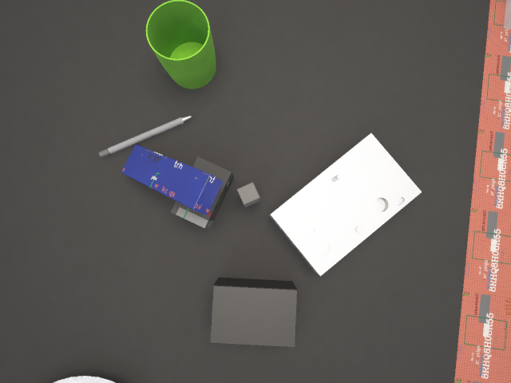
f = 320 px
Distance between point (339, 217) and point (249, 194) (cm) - 12.0 cm
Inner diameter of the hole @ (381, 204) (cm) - 1.9 cm
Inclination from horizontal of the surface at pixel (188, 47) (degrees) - 1°
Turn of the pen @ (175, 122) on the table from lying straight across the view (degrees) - 24°
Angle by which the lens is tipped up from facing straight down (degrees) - 5°
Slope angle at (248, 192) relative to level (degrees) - 0°
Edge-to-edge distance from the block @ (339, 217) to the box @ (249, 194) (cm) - 2.3 cm
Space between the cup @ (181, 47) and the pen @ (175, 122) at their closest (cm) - 4.0 cm
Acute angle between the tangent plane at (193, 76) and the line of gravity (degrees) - 2°
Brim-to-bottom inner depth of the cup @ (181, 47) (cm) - 8.3 cm
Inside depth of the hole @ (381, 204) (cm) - 1.1 cm
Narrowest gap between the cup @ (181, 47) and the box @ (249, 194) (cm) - 16.0 cm
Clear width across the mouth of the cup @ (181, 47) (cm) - 7.1 cm
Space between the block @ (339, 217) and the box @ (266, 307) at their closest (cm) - 3.2 cm
